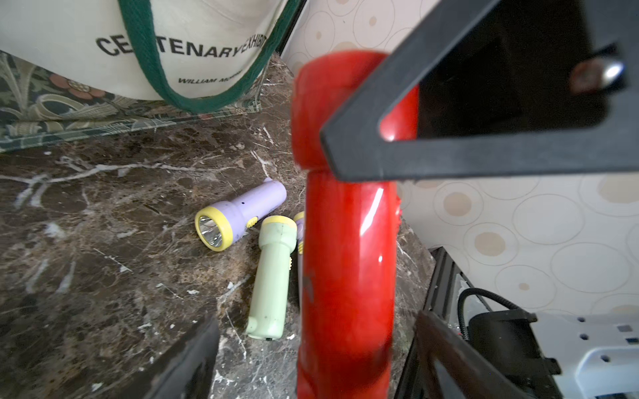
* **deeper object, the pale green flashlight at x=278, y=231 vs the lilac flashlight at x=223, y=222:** The pale green flashlight
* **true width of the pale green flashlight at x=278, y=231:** 35 millimetres
